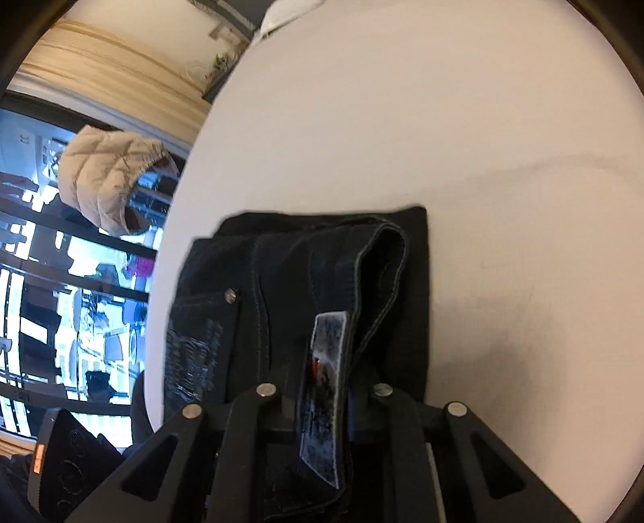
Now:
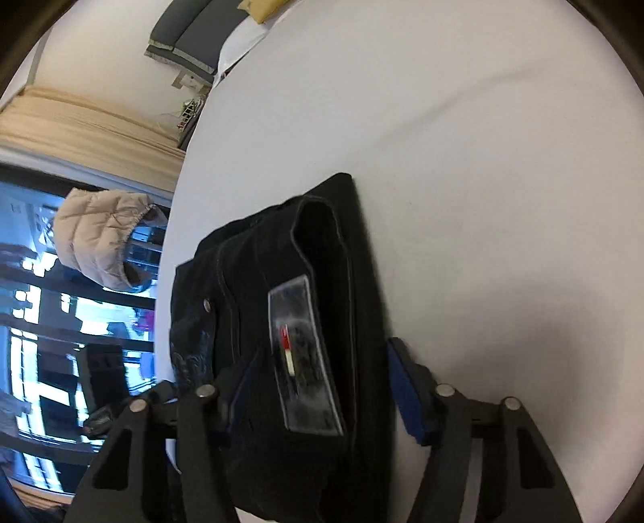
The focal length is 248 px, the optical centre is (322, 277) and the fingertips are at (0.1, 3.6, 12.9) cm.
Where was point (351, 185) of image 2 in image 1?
[425, 222]
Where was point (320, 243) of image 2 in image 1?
[375, 277]
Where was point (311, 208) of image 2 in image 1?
[384, 237]
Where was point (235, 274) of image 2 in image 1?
[274, 277]
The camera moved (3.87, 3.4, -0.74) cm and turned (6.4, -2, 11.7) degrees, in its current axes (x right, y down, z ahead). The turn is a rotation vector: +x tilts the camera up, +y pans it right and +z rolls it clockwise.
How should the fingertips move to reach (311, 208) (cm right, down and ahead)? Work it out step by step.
In image 1: (384, 237)
Lens distortion: small
Without the rotation = (384, 237) rotated by (-6.4, 2, -11.7) degrees = (386, 252)
Disparity in x = 386 - 311 = 75 px
Pixels from centre = 386 - 322 = 64 px
Depth = (focal length * move right - pixels from centre * move ahead) / disparity = (248 * 3.87 - 64 * (-0.74)) / 75 = (959.76 - (-47.36)) / 75 = 1007.12 / 75 = 13.4 cm
Right of the camera = (x - centre x) * depth / focal length = (311 - 322) * 13.4 / 248 = -0.6 cm
Down from the camera = (y - centre y) * depth / focal length = (208 - 277) * 13.4 / 248 = -3.7 cm
Offset = (right, down, depth) - fingertips = (-0.6, -3.7, 13.4) - (0.1, 3.6, 12.9) = (-0.7, -7.3, 0.5) cm
Between the fingers? no
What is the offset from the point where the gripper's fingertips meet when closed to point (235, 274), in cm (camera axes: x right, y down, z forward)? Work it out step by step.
In image 1: (274, 277)
Lens distortion: small
Without the rotation = (274, 277) rotated by (-6.4, 2, -11.7) degrees = (286, 313)
Disparity in x = 286 - 235 = 51 px
Pixels from centre = 286 - 322 = -36 px
Depth = (focal length * move right - pixels from centre * move ahead) / disparity = (248 * 3.87 - (-36) * (-0.74)) / 51 = (959.76 - 26.64) / 51 = 933.12 / 51 = 18.3 cm
Right of the camera ≈ -6.7 cm
Down from the camera ≈ -0.2 cm
Offset = (right, down, depth) - fingertips = (-6.7, -0.2, 18.3) - (0.1, 3.6, 12.9) = (-6.8, -3.8, 5.4) cm
Between the fingers? no
